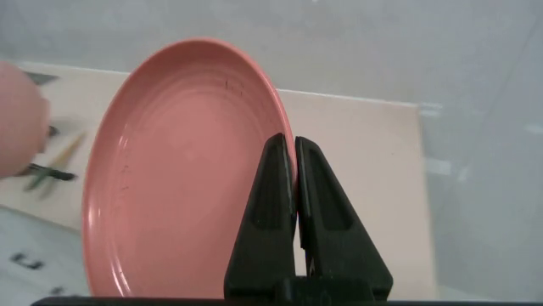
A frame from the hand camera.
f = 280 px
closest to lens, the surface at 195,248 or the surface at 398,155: surface at 195,248
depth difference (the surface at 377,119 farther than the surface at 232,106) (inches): 21.9
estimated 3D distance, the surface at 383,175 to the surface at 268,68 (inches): 17.2
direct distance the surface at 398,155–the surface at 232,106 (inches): 22.0
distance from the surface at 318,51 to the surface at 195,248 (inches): 26.5
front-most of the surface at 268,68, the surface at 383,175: surface at 383,175
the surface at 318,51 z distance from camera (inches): 28.6
